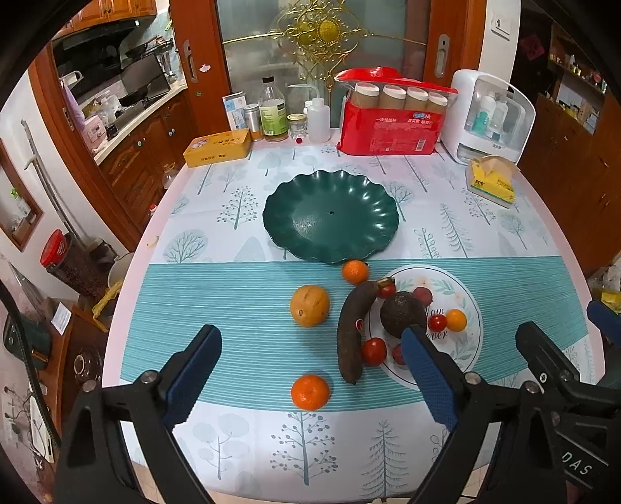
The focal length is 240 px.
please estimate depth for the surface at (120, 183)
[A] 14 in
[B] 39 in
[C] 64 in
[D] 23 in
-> [B]
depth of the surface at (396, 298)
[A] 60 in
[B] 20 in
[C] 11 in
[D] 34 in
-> [C]
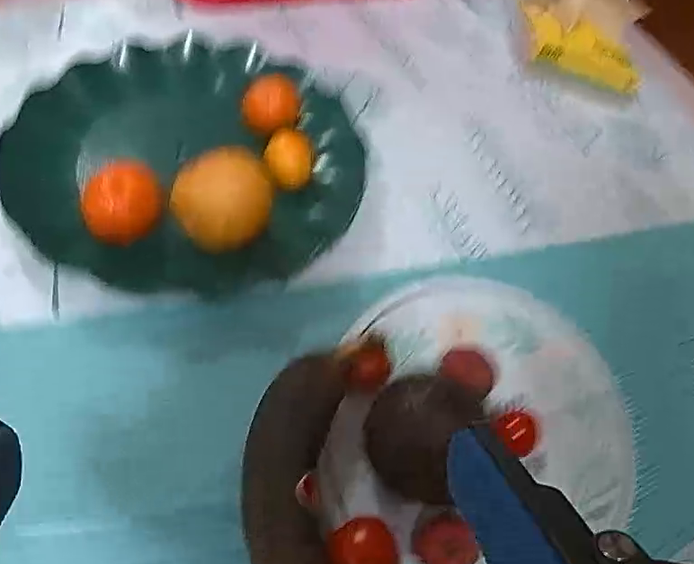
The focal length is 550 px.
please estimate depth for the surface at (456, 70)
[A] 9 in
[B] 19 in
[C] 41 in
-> [B]
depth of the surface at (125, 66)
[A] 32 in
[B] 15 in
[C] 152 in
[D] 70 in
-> [B]
